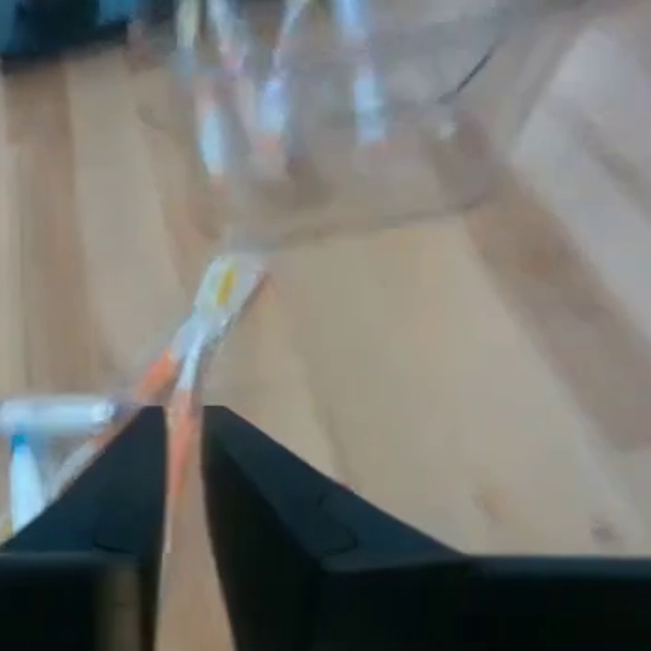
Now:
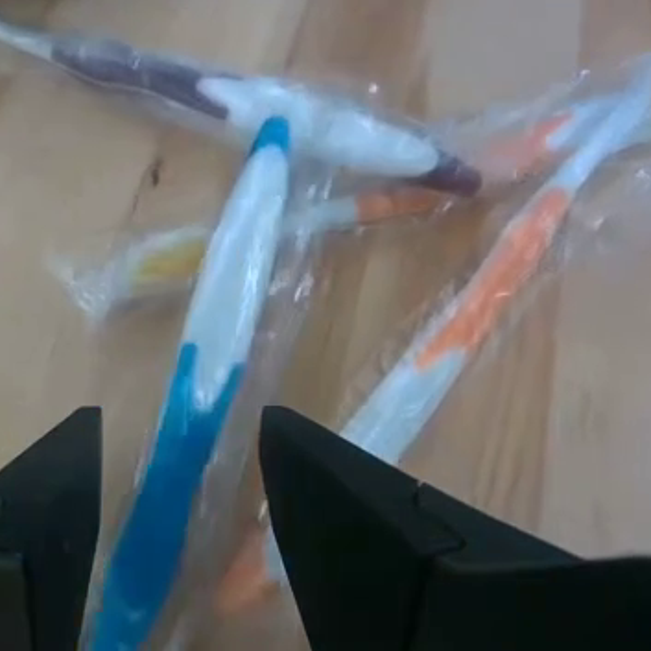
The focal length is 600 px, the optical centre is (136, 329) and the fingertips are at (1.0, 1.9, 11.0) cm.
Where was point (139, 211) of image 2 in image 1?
out of view
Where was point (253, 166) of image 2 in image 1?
[14, 465]
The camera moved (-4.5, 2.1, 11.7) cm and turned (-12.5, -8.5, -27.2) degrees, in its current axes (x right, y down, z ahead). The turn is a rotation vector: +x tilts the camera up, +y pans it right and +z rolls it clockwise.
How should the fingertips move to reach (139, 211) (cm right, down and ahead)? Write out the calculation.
In image 1: out of view, so can't triangulate
Depth ≈ 15.5 cm
Right of the camera = (x − centre x) × depth / focal length = (139 − 136) × 15.5 / 600 = 0.1 cm
Down from the camera = (y − centre y) × depth / focal length = (211 − 329) × 15.5 / 600 = -3.0 cm
Offset = (right, down, depth) − fingertips = (0.1, -3.0, 15.5) − (1.0, 1.9, 11.0) = (-0.9, -4.9, 4.5) cm
Would the fingertips close on that exact spot? no
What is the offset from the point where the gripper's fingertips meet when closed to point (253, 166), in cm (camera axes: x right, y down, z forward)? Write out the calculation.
In image 1: (14, 465)
Lens distortion: small
Without the rotation = (14, 465) rotated by (12.5, 8.5, 27.2) degrees = (86, 288)
Disparity in x = 86 − 253 = -167 px
Pixels from centre = 86 − 136 = -50 px
Depth = (focal length × move right − pixels from centre × move ahead) / disparity = (600 × (-4.5) − (-50) × 11.7) / (-167) = (-2700 − (-585)) / (-167) = -2115 / (-167) = 12.7 cm
Right of the camera = (x − centre x) × depth / focal length = (253 − 136) × 12.7 / 600 = 2.5 cm
Down from the camera = (y − centre y) × depth / focal length = (166 − 329) × 12.7 / 600 = -3.5 cm
Offset = (right, down, depth) − fingertips = (2.5, -3.5, 12.7) − (1.0, 1.9, 11.0) = (1.5, -5.4, 1.7) cm
Would the fingertips close on that exact spot? no
